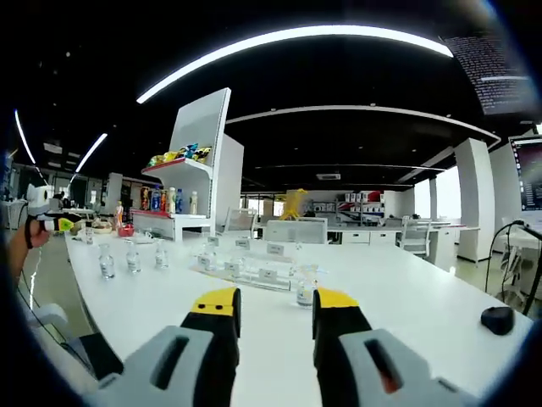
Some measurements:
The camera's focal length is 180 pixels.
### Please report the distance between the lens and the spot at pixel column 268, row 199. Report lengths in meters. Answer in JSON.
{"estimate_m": 5.679}

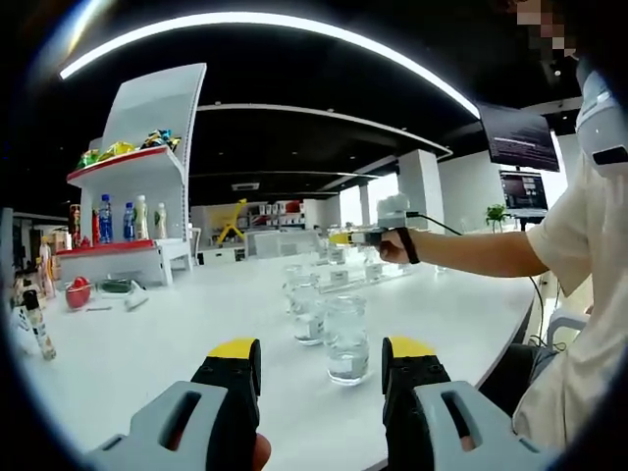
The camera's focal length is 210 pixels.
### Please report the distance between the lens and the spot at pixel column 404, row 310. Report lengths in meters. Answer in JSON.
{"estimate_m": 0.345}

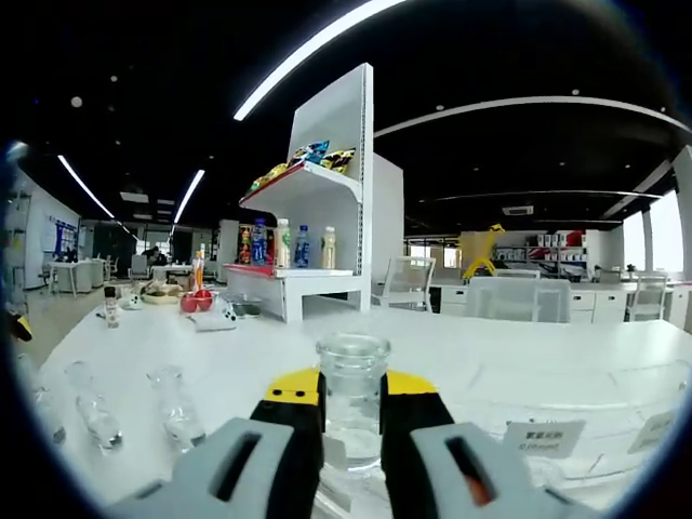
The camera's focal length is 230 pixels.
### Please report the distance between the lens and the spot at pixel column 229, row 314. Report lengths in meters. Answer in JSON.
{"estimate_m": 0.573}

